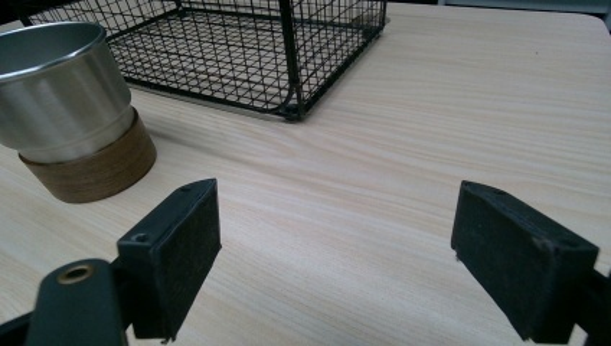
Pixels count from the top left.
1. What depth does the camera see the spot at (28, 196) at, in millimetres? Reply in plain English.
The spot at (28, 196) is at a depth of 203 millimetres.
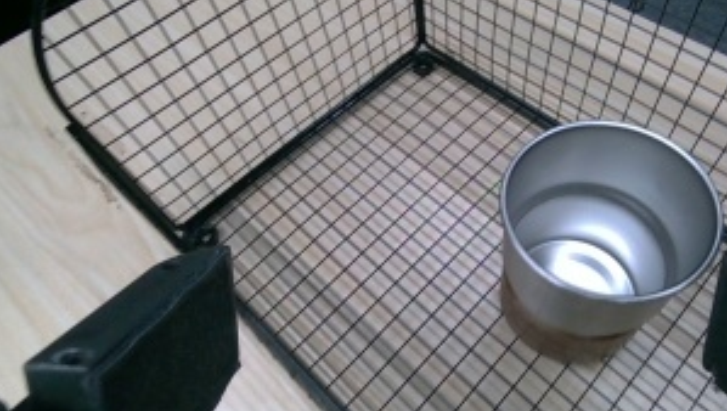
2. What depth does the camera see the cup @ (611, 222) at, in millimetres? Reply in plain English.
The cup @ (611, 222) is at a depth of 242 millimetres.
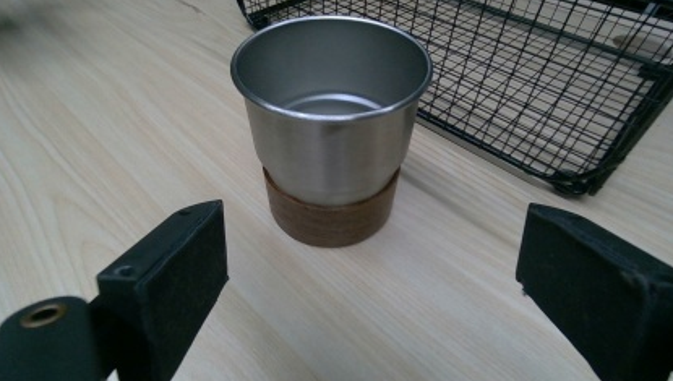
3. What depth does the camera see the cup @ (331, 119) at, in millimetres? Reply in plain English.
The cup @ (331, 119) is at a depth of 115 millimetres.
